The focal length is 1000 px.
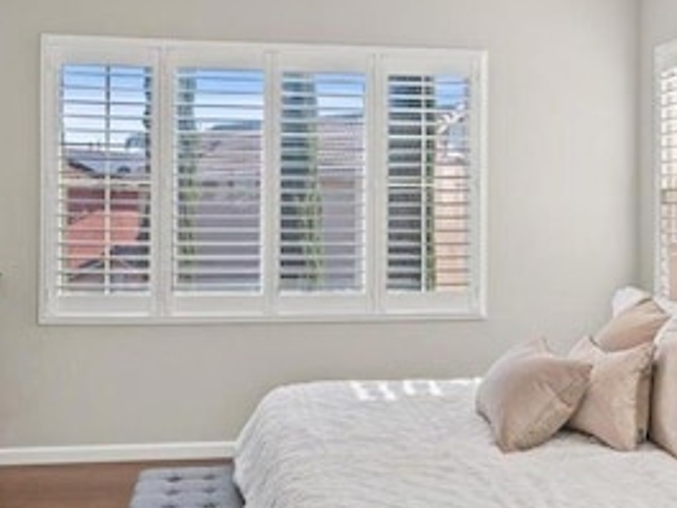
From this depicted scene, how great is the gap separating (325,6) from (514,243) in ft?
5.67

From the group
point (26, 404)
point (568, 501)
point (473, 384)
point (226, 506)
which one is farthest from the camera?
point (26, 404)

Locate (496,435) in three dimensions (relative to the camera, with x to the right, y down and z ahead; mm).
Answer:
(477, 548, 2963)

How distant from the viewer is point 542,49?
587cm

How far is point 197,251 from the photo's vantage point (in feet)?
18.1

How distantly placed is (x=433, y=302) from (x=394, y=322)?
0.83 ft

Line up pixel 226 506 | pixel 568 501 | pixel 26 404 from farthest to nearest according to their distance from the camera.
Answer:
1. pixel 26 404
2. pixel 226 506
3. pixel 568 501

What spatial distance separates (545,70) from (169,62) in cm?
215

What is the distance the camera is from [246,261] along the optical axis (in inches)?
219

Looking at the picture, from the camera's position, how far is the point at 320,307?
5631 mm

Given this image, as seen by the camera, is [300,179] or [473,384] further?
[300,179]

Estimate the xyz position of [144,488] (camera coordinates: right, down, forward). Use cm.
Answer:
(-64, 78, 324)

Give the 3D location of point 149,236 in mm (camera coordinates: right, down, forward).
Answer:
(-1035, -91, 5480)

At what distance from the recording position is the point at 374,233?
18.7 ft

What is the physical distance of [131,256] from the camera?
5464mm

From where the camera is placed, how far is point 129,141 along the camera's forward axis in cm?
549

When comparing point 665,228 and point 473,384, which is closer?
point 473,384

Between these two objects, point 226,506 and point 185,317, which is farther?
point 185,317

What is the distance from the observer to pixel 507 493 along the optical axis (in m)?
2.37

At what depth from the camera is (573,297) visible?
5.91 metres

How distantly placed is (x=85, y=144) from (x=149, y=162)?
350mm

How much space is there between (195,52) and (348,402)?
2.69 m

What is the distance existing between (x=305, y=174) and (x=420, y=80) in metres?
0.86
